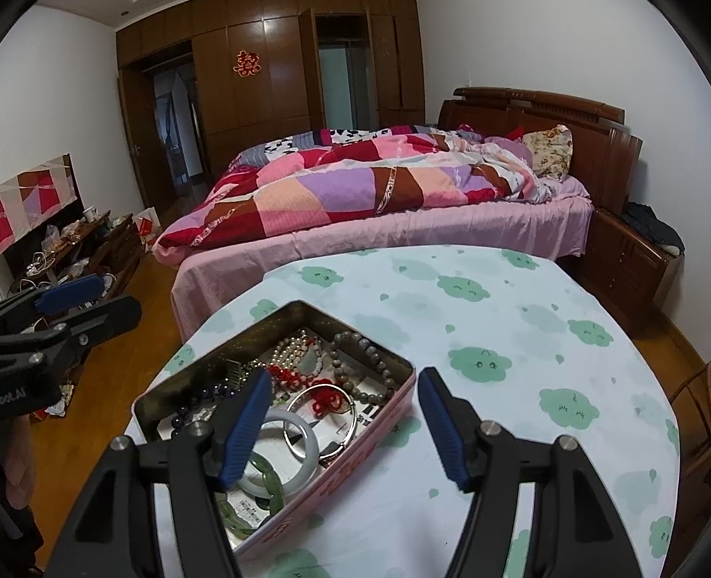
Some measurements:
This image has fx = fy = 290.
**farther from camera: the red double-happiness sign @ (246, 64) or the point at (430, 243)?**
The red double-happiness sign @ (246, 64)

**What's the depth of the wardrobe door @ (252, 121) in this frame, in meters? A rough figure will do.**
2.60 m

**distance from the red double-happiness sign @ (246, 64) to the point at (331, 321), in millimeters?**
3290 mm

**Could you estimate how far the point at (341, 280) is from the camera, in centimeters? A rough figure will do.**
37 cm

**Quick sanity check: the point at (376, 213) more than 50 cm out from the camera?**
Yes

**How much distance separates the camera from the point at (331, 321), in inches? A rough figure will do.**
10 in

